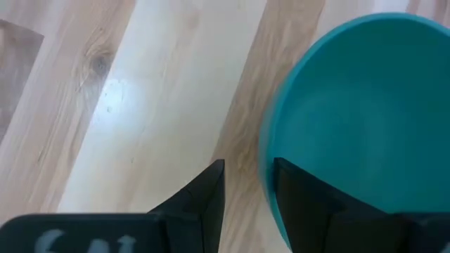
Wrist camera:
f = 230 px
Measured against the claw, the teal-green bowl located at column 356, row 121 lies right.
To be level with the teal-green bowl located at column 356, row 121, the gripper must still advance 2.6 in.
